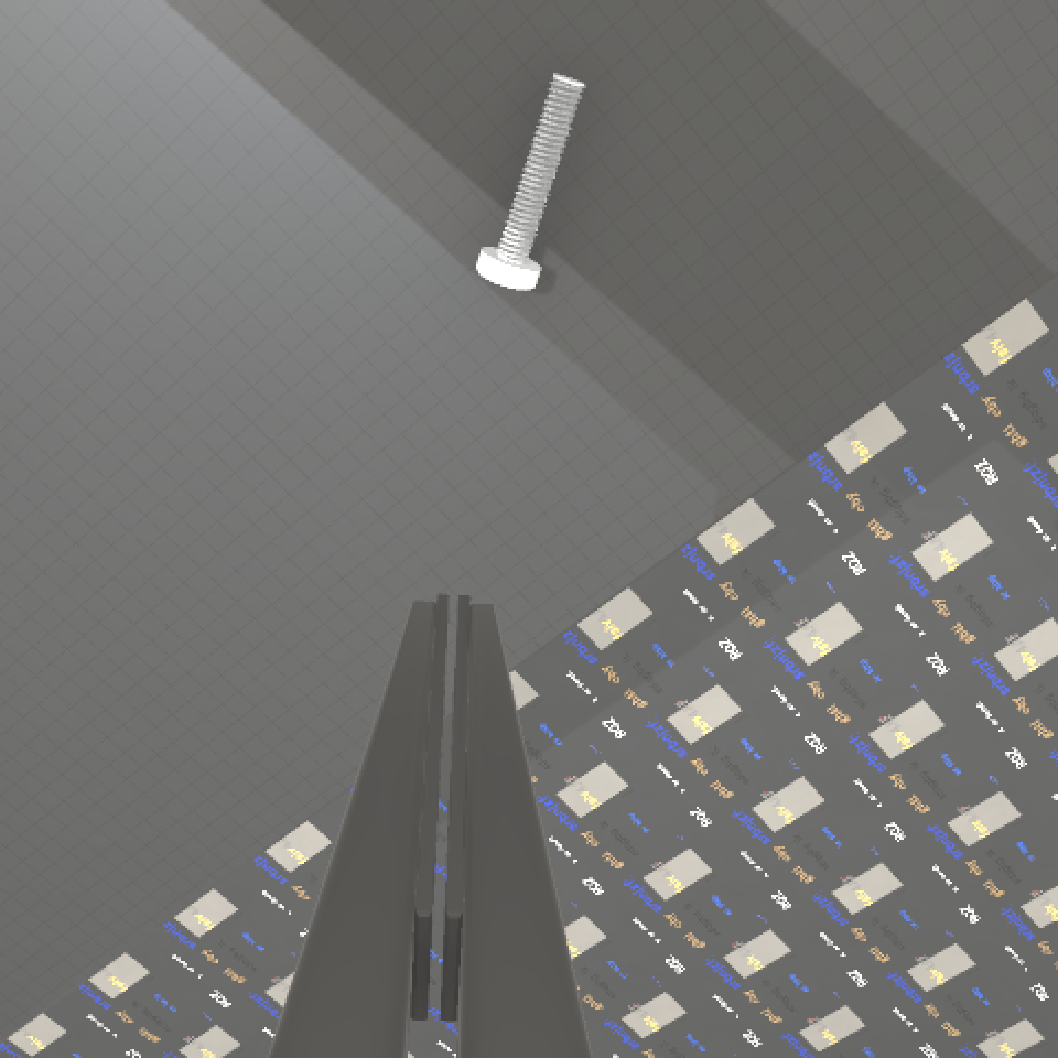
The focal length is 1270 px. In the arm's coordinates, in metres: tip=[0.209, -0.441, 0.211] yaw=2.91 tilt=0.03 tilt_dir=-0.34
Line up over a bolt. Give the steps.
Bolt: pixel (532, 192)
Spot straight below the gripper: (505, 161)
Offset right in the picture ≈ 0.008 m
Offset up in the picture ≈ -0.006 m
Picture right, in the arm's axes = (cos(yaw), sin(yaw)) = (cos(2.91), sin(2.91)) = (-0.973, 0.230)
Picture up, in the arm's axes = (-sin(yaw), cos(yaw)) = (-0.230, -0.973)
Move = offset right × picture right + offset up × picture up = 0.008 × (-0.973, 0.230) + (-0.006) × (-0.230, -0.973) = (-0.006, 0.008) m
New position = tip + move = (0.209, -0.441) + (-0.006, 0.008) = (0.203, -0.433) m
Length of the move = √((-0.006)² + 0.008²) = 0.010 m
Lined up before the move (within 0.02 m)? 0.010 < 0.02, so yes
